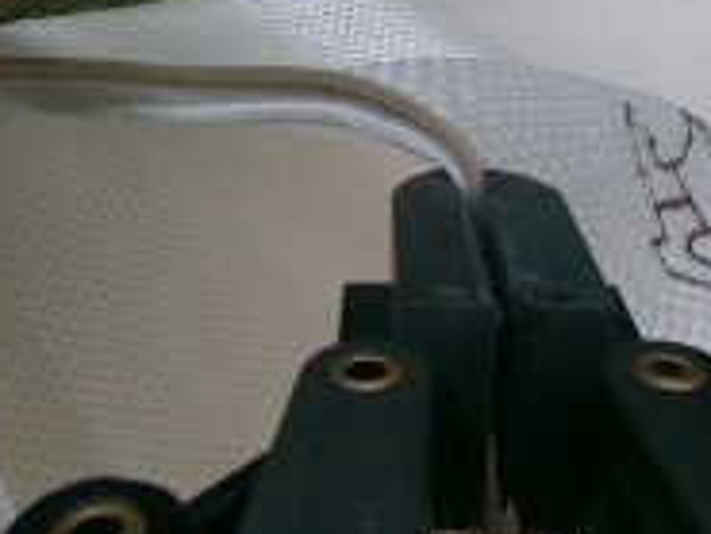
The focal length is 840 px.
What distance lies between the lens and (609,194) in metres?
0.276

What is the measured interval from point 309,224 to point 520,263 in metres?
0.199

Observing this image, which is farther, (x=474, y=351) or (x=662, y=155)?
(x=662, y=155)

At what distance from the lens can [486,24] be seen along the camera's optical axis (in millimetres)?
349

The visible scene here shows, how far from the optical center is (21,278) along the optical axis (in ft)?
0.877

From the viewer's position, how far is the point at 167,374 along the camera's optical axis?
258 millimetres

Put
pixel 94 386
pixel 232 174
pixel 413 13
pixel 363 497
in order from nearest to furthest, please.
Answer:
pixel 363 497, pixel 94 386, pixel 232 174, pixel 413 13

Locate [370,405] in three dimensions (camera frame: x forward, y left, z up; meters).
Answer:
(0.069, -0.001, -0.011)

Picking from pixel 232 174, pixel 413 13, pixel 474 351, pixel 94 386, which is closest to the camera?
pixel 474 351

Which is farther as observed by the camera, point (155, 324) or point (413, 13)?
point (413, 13)

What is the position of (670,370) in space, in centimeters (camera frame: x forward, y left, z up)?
(7.2, -2.7, -0.9)

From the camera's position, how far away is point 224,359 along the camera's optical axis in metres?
0.260

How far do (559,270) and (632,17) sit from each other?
1.037 ft

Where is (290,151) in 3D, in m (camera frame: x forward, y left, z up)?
(0.296, 0.023, 0.041)

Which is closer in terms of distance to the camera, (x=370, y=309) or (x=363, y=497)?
(x=363, y=497)

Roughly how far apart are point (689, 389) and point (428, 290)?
25 mm

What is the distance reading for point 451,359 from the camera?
8.0 centimetres

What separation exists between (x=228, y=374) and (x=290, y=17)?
158 mm

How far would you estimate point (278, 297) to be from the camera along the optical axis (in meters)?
0.268

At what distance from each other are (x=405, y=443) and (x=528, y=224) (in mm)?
37

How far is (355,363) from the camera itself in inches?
2.95

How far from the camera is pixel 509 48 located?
345mm
